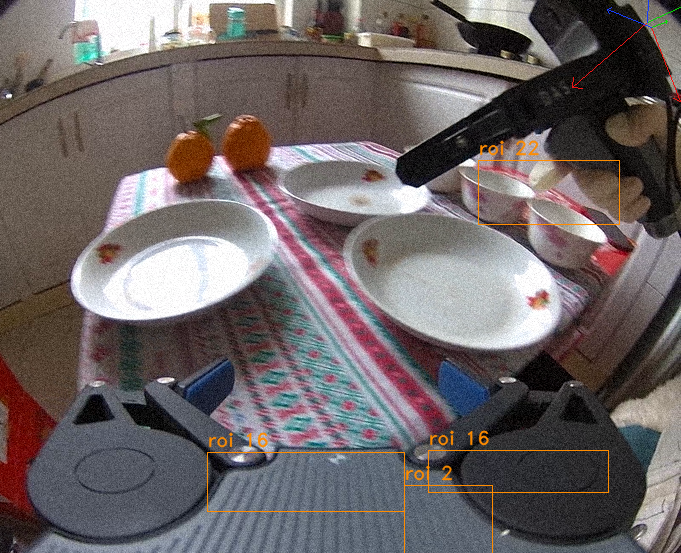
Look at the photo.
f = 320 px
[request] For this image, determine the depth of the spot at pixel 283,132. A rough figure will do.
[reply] 1.12 meters
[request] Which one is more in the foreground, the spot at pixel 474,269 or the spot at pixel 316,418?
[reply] the spot at pixel 316,418
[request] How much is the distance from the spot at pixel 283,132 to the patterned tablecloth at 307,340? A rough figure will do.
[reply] 1.12 meters
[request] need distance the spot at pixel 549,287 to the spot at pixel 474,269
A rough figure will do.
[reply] 0.08 meters
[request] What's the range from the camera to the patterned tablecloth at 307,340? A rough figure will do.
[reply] 0.21 meters
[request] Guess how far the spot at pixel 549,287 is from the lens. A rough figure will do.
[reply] 0.23 meters
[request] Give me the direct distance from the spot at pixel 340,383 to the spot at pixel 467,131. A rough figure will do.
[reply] 0.15 meters
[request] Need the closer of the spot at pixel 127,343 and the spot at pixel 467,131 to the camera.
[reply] the spot at pixel 467,131
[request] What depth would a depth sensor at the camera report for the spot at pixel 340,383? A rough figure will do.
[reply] 0.19 meters
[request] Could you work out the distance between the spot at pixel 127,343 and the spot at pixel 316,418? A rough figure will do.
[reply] 0.15 meters
